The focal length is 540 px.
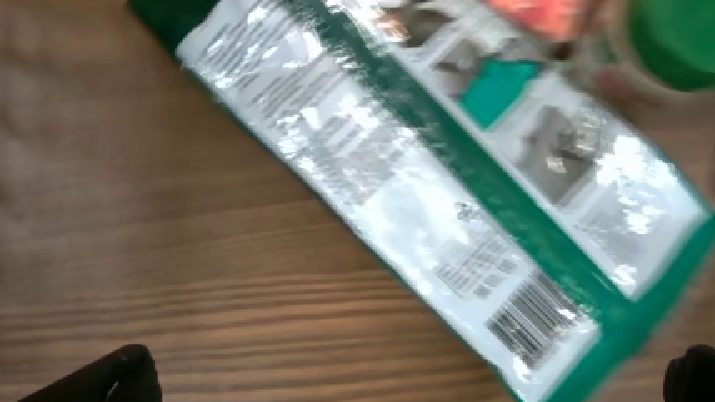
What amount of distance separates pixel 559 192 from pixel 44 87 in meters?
0.26

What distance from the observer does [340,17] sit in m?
0.24

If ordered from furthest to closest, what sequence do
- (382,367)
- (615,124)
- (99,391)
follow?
(382,367)
(615,124)
(99,391)

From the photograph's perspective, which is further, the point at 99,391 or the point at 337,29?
the point at 337,29

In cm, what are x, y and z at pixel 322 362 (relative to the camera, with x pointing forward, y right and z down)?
(27.3, -1.6, 7.9)

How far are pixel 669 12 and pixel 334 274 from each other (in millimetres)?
194

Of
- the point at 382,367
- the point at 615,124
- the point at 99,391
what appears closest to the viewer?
the point at 99,391

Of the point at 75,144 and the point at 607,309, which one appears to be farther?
the point at 75,144

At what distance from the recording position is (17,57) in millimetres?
287

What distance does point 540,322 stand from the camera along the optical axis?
243 mm

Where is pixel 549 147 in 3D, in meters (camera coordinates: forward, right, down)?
(0.237, 0.087, -0.024)

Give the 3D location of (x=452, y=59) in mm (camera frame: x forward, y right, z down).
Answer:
(239, 43, -64)

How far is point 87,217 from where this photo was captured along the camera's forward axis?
27.9cm

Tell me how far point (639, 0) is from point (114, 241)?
266mm

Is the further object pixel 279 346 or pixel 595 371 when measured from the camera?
pixel 279 346

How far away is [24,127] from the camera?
0.930 feet

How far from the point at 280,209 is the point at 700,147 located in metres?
0.24

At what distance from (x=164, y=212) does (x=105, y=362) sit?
20.0 cm

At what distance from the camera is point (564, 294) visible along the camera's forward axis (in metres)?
0.24

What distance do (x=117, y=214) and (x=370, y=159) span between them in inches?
5.10

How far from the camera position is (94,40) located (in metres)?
0.29

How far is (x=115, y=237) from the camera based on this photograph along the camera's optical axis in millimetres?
278

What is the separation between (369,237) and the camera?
0.818 feet
